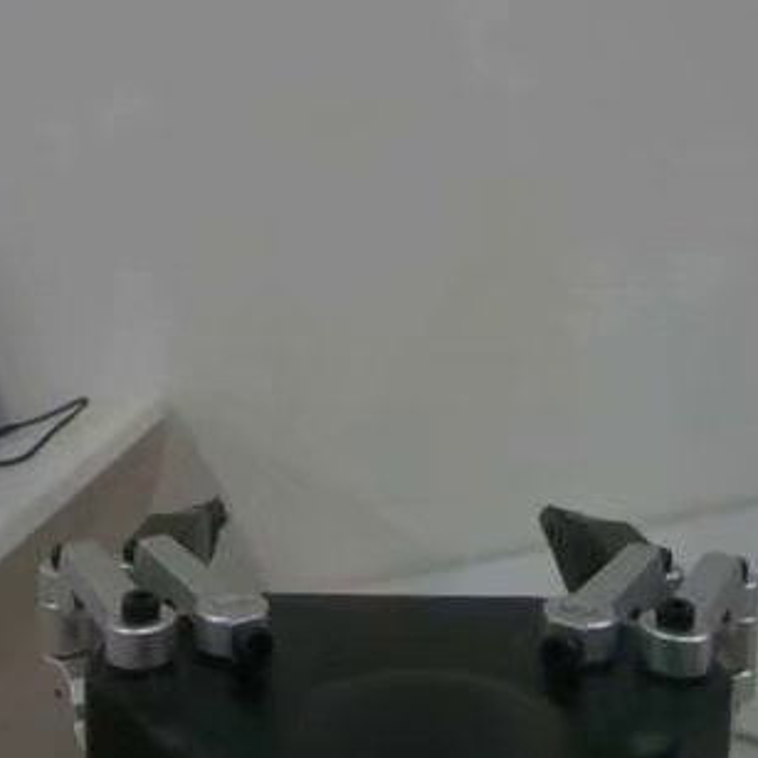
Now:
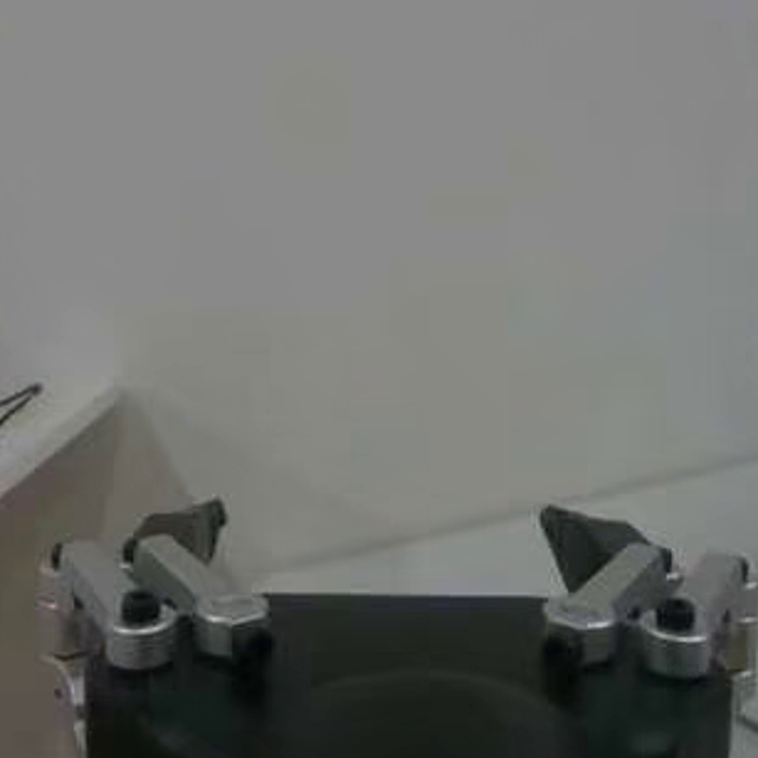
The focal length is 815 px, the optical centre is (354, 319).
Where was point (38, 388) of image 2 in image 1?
[85, 402]
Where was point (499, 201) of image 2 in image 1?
[559, 221]
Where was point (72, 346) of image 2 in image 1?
[120, 360]
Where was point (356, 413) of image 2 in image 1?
[407, 434]
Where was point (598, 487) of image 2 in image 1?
[655, 516]
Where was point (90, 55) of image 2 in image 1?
[146, 68]
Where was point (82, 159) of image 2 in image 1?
[135, 172]
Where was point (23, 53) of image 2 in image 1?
[79, 65]
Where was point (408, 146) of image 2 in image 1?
[467, 164]
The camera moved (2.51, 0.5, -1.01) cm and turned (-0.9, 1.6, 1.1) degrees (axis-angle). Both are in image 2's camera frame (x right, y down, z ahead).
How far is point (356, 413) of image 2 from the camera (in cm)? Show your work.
Same point in image 1: (407, 434)
Lens distortion: small
Without the rotation = (407, 434) rotated by (0.9, -1.6, -1.1) degrees = (386, 420)
Parallax in x = 386 - 356 = 30 px
Pixels from centre = 386 - 354 = 32 px
Depth = (focal length × move right - pixels from centre × move ahead) / parallax = (815 × 2.51 - 32 × (-1.01)) / 30 = (2045.65 - (-32.32)) / 30 = 2077.97 / 30 = 69.3 cm
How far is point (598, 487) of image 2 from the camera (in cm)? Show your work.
Same point in image 1: (655, 516)
Lens distortion: small
Without the rotation = (655, 516) rotated by (0.9, -1.6, -1.1) degrees = (632, 495)
Parallax in x = 632 - 598 = 34 px
Pixels from centre = 632 - 354 = 278 px
Depth = (focal length × move right - pixels from centre × move ahead) / parallax = (815 × 2.51 - 278 × (-1.01)) / 34 = (2045.65 - (-280.78)) / 34 = 2326.43 / 34 = 68.4 cm
